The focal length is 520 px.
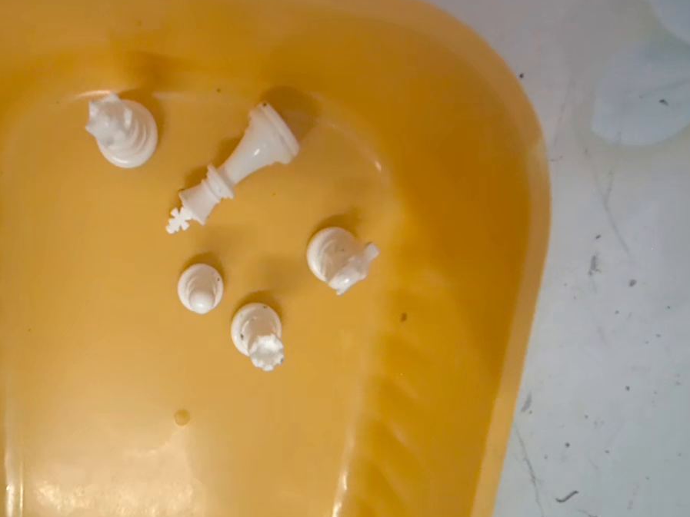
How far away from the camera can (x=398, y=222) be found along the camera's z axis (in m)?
0.188

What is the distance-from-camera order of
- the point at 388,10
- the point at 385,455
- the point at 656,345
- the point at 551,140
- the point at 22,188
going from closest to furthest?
the point at 388,10 → the point at 22,188 → the point at 385,455 → the point at 551,140 → the point at 656,345

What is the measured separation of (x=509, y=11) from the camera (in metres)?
0.198

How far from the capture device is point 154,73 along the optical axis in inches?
6.03

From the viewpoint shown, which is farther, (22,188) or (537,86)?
(537,86)

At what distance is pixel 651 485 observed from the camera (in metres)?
0.244

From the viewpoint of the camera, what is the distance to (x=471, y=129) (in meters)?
0.143

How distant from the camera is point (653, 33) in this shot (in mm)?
214

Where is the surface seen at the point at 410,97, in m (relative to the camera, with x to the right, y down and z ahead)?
(0.016, -0.040, 0.152)

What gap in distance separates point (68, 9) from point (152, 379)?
0.114m

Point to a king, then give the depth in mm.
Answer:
(234,167), 162 mm

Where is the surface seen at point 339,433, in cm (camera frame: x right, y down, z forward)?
(-0.3, 6.3, 19.7)

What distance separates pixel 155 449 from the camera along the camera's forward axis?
177 mm

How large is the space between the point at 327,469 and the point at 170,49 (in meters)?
0.149

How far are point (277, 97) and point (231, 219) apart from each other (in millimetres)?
40

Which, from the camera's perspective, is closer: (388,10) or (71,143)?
(388,10)

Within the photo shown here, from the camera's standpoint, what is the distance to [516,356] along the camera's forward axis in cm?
14.0

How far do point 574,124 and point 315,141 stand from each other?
9.4 cm
